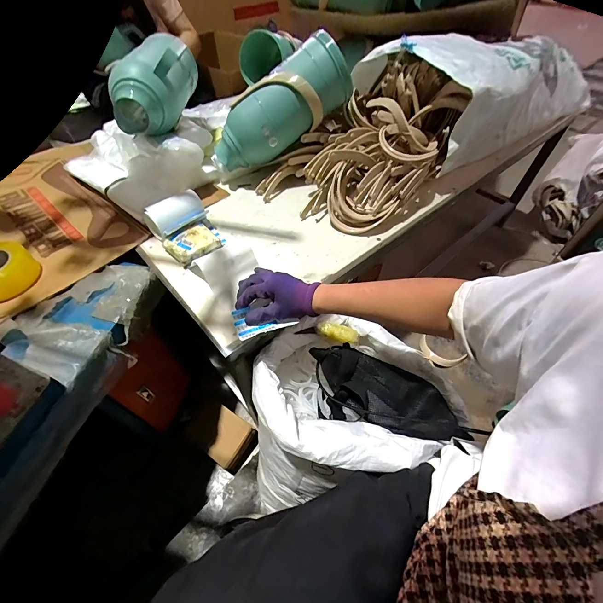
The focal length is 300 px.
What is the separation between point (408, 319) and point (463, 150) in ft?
1.918

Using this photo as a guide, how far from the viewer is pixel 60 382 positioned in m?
0.471

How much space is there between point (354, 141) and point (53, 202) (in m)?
0.777

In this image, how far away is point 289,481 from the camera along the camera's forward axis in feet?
1.990

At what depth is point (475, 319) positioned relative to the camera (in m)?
0.347

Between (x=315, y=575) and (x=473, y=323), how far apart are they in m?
0.333

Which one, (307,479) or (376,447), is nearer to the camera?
(376,447)

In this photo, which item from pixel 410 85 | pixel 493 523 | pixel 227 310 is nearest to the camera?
pixel 493 523

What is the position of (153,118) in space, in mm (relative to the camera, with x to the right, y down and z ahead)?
(-326, -403, 649)

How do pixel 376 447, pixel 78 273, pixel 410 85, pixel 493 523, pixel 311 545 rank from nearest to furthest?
1. pixel 493 523
2. pixel 311 545
3. pixel 376 447
4. pixel 78 273
5. pixel 410 85

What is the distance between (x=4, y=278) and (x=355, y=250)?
0.720m

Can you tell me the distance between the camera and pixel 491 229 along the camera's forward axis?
161.6 cm

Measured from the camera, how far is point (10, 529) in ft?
1.392

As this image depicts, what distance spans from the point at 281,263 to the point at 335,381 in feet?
0.878

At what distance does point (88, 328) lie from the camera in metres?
0.532

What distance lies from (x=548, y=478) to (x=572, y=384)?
6.6cm

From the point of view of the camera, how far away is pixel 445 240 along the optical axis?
6.218ft

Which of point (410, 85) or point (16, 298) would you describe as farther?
point (410, 85)

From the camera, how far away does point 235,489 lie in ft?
2.543

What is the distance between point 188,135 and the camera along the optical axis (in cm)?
72.8

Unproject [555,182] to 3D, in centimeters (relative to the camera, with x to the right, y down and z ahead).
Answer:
(123.4, -58.0, 143.3)

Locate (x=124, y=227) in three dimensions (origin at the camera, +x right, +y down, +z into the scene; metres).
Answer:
(-0.407, -0.171, 0.680)

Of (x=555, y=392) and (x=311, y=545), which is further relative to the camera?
(x=311, y=545)
